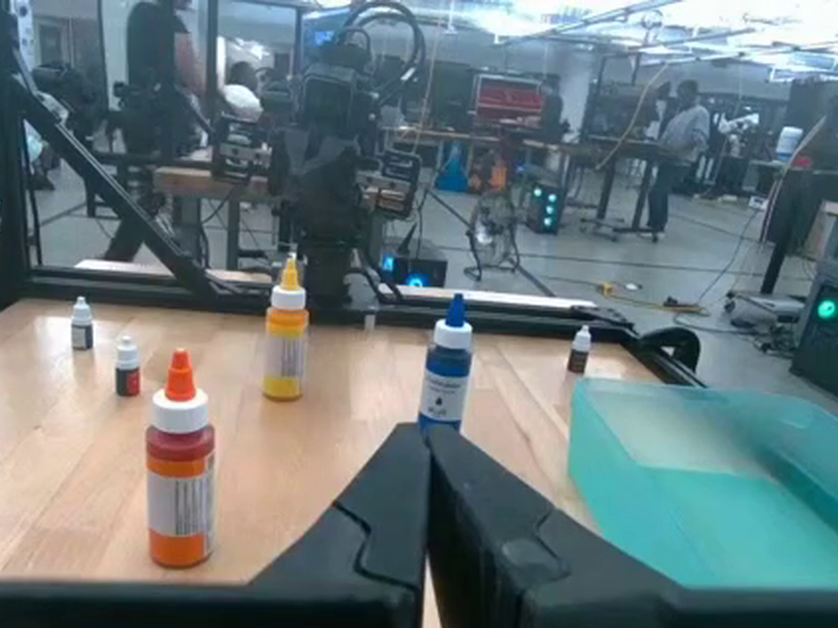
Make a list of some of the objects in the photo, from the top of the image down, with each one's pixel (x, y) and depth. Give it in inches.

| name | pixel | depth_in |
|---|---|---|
| black monitor | [450, 94] | 177.2 |
| black computer tower | [545, 203] | 187.5 |
| black computer tower | [422, 264] | 113.9 |
| yellow glue bottle | [288, 317] | 20.6 |
| blue glue bottle | [448, 365] | 18.9 |
| orange glue bottle | [181, 440] | 12.5 |

